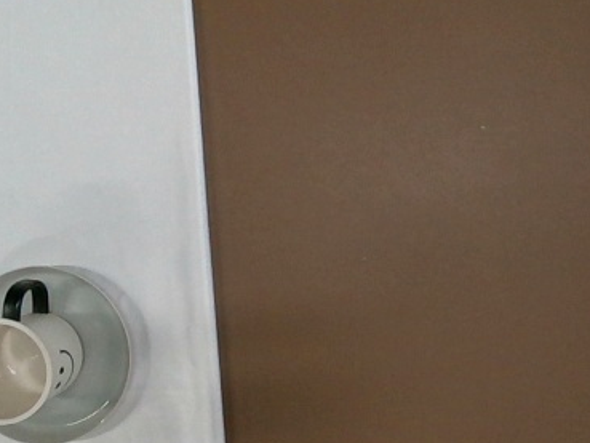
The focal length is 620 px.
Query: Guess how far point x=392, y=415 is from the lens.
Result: I'd say 61.6 cm.
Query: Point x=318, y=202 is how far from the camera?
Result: About 62.9 cm.
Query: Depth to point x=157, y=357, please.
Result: It's roughly 63.8 cm from the lens.
